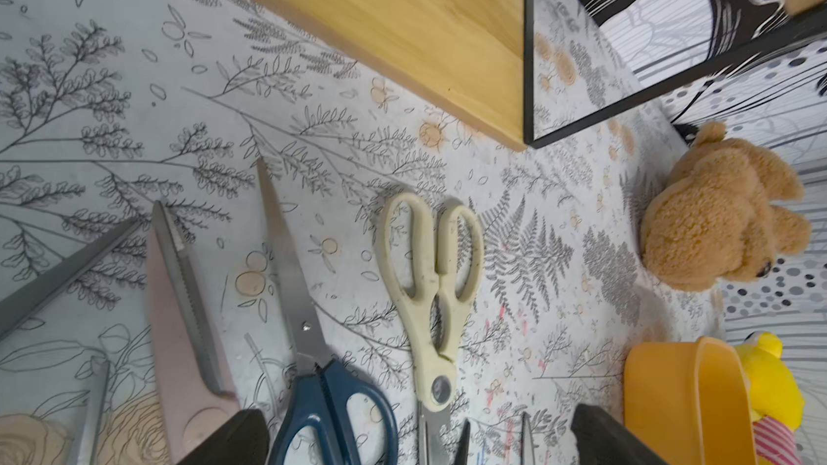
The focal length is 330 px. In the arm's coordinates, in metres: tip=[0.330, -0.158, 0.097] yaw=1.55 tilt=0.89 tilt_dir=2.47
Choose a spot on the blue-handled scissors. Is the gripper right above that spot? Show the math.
Blue-handled scissors: pixel (323, 386)
Spot straight below the gripper: (314, 377)
Offset right in the picture: about 0.006 m
Offset up in the picture: about -0.005 m
Picture right, in the arm's axes = (cos(yaw), sin(yaw)) = (cos(1.55), sin(1.55)) = (0.021, 1.000)
Picture up, in the arm's axes = (-sin(yaw), cos(yaw)) = (-1.000, 0.021)
Move = offset right * picture right + offset up * picture up = 0.006 * (0.021, 1.000) + (-0.005) * (-1.000, 0.021) = (0.005, 0.006) m
Goal = tip + move = (0.330, -0.158) + (0.005, 0.006) = (0.335, -0.152) m
Length of the move = sqrt(0.005^2 + 0.006^2) = 0.008 m
Lined up (within 0.02 m)? 0.008 < 0.02, so yes
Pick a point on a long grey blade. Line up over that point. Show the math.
Long grey blade: pixel (172, 246)
Spot straight below the gripper: (314, 377)
Offset right in the picture: about -0.059 m
Offset up in the picture: about 0.053 m
Picture right, in the arm's axes = (cos(yaw), sin(yaw)) = (cos(1.55), sin(1.55)) = (0.021, 1.000)
Picture up, in the arm's axes = (-sin(yaw), cos(yaw)) = (-1.000, 0.021)
Move = offset right * picture right + offset up * picture up = -0.059 * (0.021, 1.000) + 0.053 * (-1.000, 0.021) = (-0.054, -0.058) m
Goal = tip + move = (0.330, -0.158) + (-0.054, -0.058) = (0.276, -0.216) m
Length of the move = sqrt((-0.054)^2 + (-0.058)^2) = 0.079 m
Lined up before the move (within 0.02 m)? 0.079 >= 0.02, so no
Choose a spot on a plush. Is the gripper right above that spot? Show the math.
Plush: pixel (714, 228)
Spot straight below the gripper: (314, 377)
Offset right in the picture: about 0.386 m
Offset up in the picture: about 0.101 m
Picture right, in the arm's axes = (cos(yaw), sin(yaw)) = (cos(1.55), sin(1.55)) = (0.021, 1.000)
Picture up, in the arm's axes = (-sin(yaw), cos(yaw)) = (-1.000, 0.021)
Move = offset right * picture right + offset up * picture up = 0.386 * (0.021, 1.000) + 0.101 * (-1.000, 0.021) = (-0.093, 0.388) m
Goal = tip + move = (0.330, -0.158) + (-0.093, 0.388) = (0.237, 0.230) m
Length of the move = sqrt((-0.093)^2 + 0.388^2) = 0.399 m
Lined up (within 0.02 m)? 0.399 >= 0.02, so no
